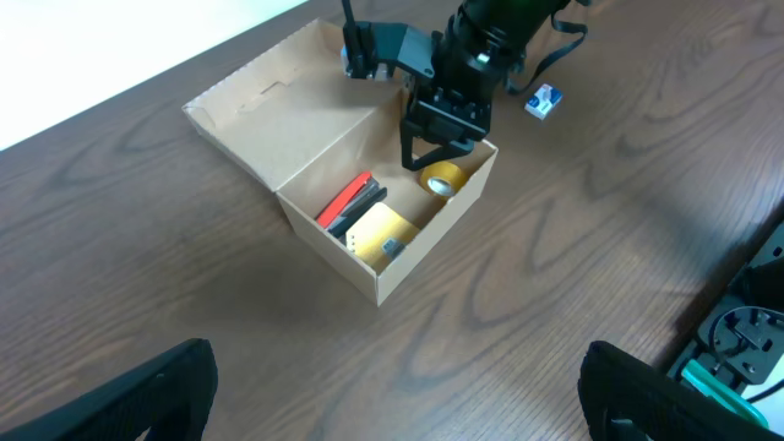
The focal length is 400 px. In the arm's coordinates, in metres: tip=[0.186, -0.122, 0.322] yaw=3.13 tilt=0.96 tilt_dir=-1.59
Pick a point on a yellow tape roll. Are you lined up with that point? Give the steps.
Yellow tape roll: at (442, 179)
Where the gripper would land if lowered straight down: (387, 419)
Offset right in the picture ≈ 0.060 m
Offset up in the picture ≈ 0.249 m
Picture right, in the arm's axes = (cos(yaw), sin(yaw)) = (cos(3.13), sin(3.13)) = (-1.000, 0.012)
Picture up, in the arm's axes = (-sin(yaw), cos(yaw)) = (-0.012, -1.000)
Move = offset right × picture right + offset up × picture up = 0.060 × (-1.000, 0.012) + 0.249 × (-0.012, -1.000) = (-0.063, -0.248) m
Goal = tip + move = (0.186, -0.122) + (-0.063, -0.248) = (0.123, -0.370) m
Distance to move = √((-0.063)² + (-0.248)²) = 0.256 m
Lined up (within 0.02 m)? 0.256 ≥ 0.02, so no
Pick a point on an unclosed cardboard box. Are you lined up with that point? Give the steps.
Unclosed cardboard box: at (303, 123)
Where the gripper would land if lowered straight down: (387, 419)
Offset right in the picture ≈ -0.097 m
Offset up in the picture ≈ 0.287 m
Picture right, in the arm's axes = (cos(yaw), sin(yaw)) = (cos(3.13), sin(3.13)) = (-1.000, 0.012)
Picture up, in the arm's axes = (-sin(yaw), cos(yaw)) = (-0.012, -1.000)
Move = offset right × picture right + offset up × picture up = -0.097 × (-1.000, 0.012) + 0.287 × (-0.012, -1.000) = (0.094, -0.288) m
Goal = tip + move = (0.186, -0.122) + (0.094, -0.288) = (0.280, -0.410) m
Distance to move = √(0.094² + (-0.288)²) = 0.303 m
Lined up (within 0.02 m)? 0.303 ≥ 0.02, so no
